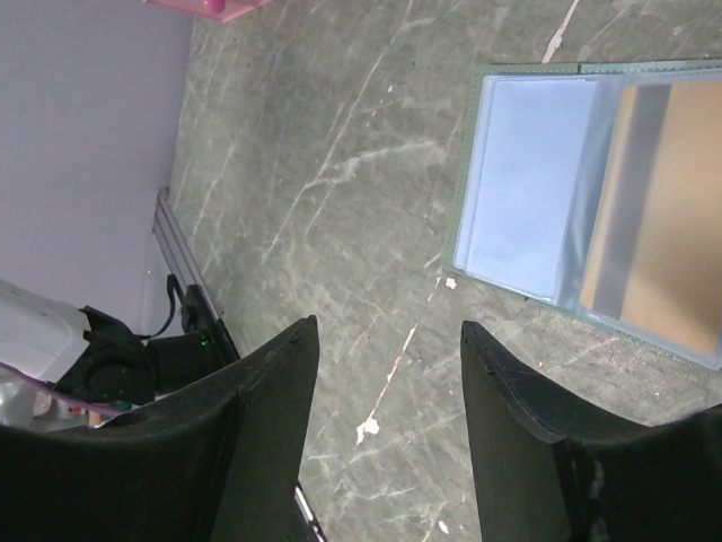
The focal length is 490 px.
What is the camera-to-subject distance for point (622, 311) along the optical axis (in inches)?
6.92

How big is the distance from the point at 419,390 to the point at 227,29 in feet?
1.396

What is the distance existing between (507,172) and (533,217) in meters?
0.026

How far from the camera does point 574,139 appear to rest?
19.0cm

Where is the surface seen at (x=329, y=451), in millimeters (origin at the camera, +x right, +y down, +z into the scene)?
(-23, 139, 382)

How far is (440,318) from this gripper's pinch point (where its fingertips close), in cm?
13.1

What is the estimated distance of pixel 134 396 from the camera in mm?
501

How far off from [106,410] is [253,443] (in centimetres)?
47.3

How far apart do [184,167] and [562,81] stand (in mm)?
556

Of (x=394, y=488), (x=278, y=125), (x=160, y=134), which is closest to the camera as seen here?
(x=394, y=488)

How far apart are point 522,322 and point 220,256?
40.5 centimetres

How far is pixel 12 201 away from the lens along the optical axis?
2.160ft

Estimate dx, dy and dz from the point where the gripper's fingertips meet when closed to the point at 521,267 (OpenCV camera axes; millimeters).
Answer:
(64, -20, 65)

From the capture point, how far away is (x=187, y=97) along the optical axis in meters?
0.627

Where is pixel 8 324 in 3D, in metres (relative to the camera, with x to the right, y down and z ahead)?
(-0.294, 0.045, 0.435)

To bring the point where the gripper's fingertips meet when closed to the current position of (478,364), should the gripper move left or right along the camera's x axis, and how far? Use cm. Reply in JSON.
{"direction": "right", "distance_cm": 1.8}

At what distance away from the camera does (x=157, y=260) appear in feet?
2.512

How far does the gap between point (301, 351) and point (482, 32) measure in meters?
0.197

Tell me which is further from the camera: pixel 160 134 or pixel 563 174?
pixel 160 134

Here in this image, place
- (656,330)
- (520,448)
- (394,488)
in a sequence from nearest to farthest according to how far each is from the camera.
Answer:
1. (520,448)
2. (656,330)
3. (394,488)

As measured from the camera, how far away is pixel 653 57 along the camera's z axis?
6.82 inches

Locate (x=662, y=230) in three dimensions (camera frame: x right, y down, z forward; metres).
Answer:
(0.105, -0.014, 0.161)

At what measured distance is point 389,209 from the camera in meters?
0.308

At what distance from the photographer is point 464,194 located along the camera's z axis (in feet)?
0.795

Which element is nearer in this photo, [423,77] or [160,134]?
[423,77]

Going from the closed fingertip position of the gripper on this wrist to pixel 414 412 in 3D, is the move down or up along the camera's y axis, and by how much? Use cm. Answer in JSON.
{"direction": "down", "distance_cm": 6.8}
